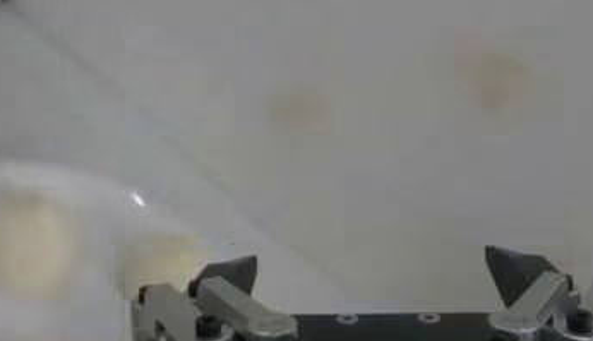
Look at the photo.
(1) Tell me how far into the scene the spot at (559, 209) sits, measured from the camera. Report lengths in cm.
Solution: 64 centimeters
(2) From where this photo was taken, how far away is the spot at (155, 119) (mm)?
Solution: 718 millimeters
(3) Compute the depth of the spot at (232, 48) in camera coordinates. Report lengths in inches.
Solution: 27 inches
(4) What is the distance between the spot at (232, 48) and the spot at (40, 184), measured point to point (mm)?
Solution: 275 millimeters
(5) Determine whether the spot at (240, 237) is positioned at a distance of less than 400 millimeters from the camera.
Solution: no
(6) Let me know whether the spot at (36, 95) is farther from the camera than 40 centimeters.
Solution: yes
